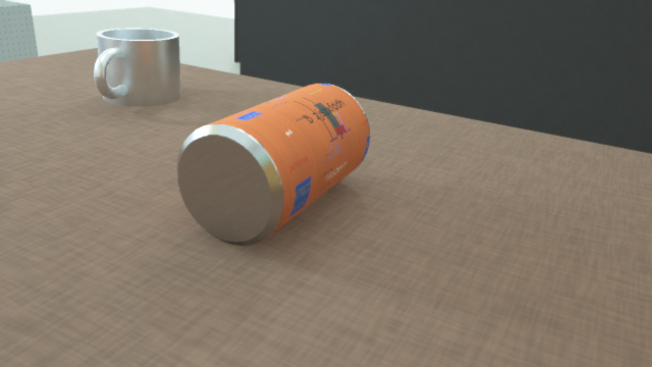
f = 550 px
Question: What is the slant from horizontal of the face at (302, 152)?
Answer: 59 deg

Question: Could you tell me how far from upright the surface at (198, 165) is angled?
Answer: 0 deg

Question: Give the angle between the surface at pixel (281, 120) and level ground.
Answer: 23 deg

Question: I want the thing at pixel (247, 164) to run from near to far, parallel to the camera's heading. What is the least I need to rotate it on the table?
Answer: 25 deg

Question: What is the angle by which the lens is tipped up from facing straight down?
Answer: 67 deg

